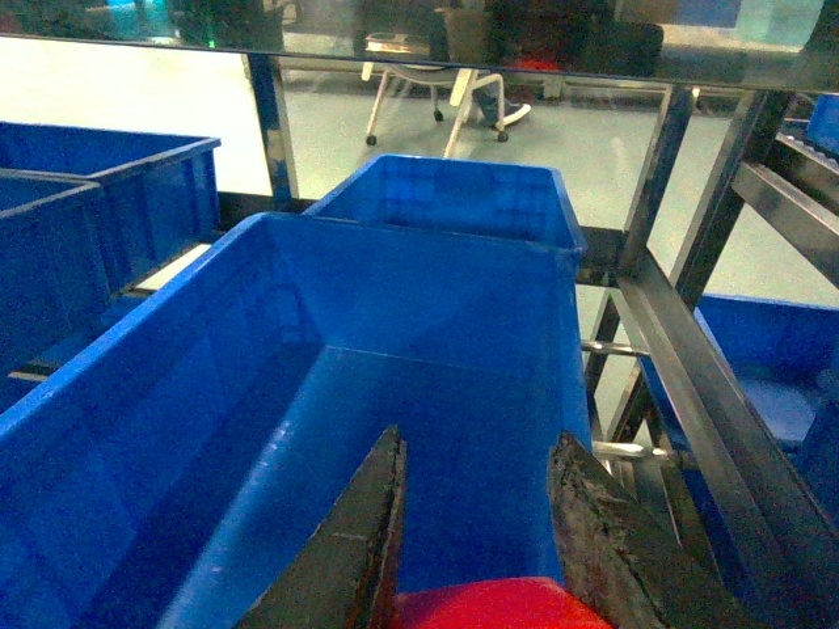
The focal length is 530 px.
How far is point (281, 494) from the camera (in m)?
0.45
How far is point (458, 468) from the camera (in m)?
0.49
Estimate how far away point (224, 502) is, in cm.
44.1
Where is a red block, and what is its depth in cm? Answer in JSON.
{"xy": [492, 606], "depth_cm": 7.2}
